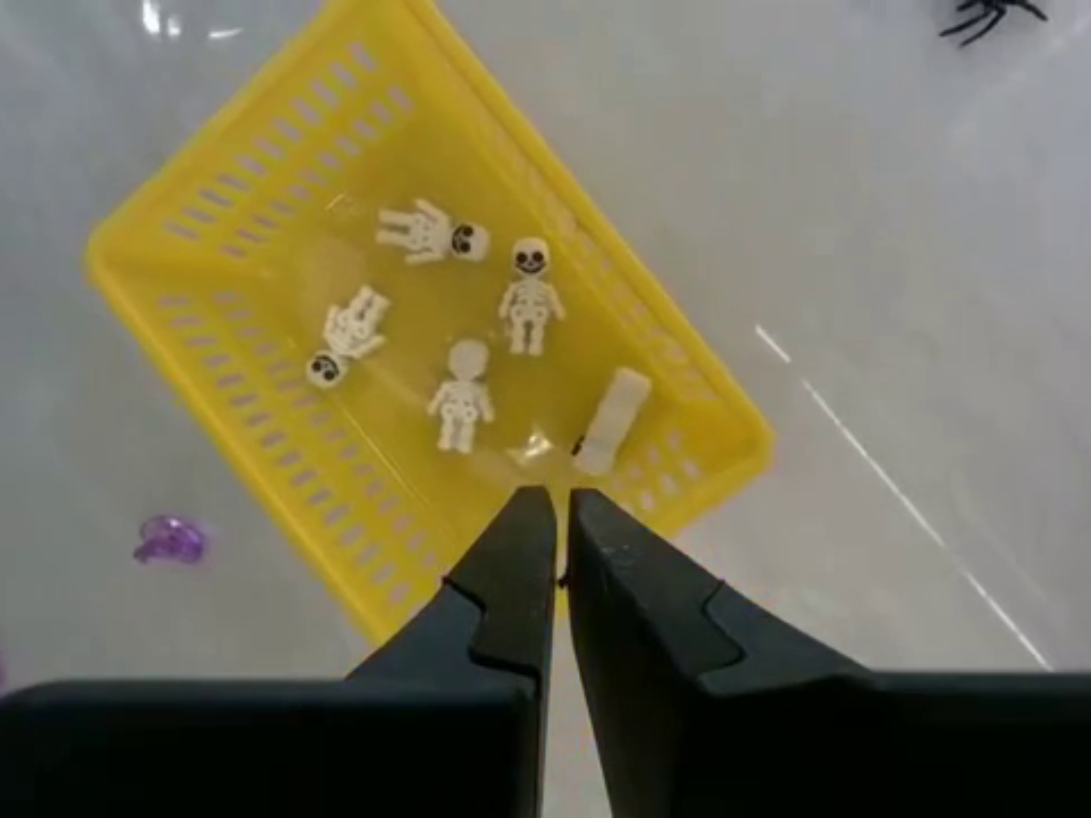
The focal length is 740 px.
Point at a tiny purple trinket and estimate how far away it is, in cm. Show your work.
Location: (176, 541)
Edges: (144, 539), (205, 539)
Size in the image = 205 − 144 = 61 px
Physical size ≈ 2.1 cm
Depth = focal length × physical size ÷ size in the image = 740 × 2.1 ÷ 61 = 25.5 cm
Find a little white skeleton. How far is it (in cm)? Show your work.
Location: (464, 401)
Edges: (454, 345), (465, 454)
Size in the image = √((465 − 454)² + (454 − 345)²) = 110 px
Physical size ≈ 3.4 cm
Depth = focal length × physical size ÷ size in the image = 740 × 3.4 ÷ 110 = 22.9 cm
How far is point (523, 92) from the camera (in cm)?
22.8
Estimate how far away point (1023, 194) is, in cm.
20.9
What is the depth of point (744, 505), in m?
0.230
